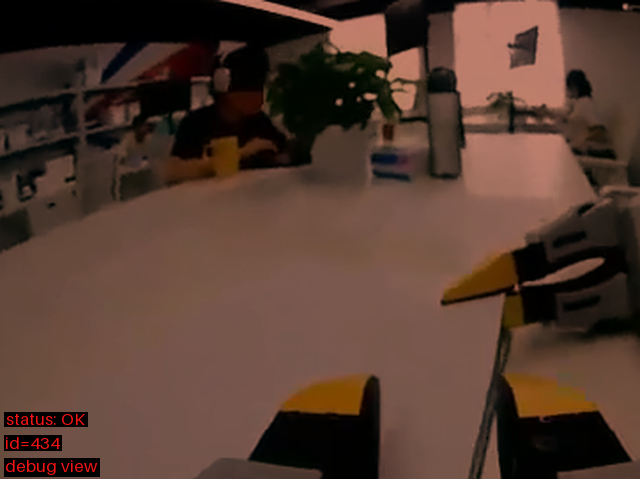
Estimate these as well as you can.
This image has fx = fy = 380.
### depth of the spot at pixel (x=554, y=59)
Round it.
approximately 4.07 m

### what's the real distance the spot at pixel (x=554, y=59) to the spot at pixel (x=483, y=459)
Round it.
approximately 5.68 m

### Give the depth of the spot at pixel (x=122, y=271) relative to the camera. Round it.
approximately 0.45 m

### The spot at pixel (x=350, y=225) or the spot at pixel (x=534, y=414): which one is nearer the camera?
the spot at pixel (x=534, y=414)

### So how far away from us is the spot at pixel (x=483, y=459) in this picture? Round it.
approximately 0.14 m

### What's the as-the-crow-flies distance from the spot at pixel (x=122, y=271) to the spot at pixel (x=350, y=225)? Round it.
approximately 0.32 m

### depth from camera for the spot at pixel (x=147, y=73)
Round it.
approximately 4.53 m

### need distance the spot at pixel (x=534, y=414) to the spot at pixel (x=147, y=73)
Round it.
approximately 5.64 m

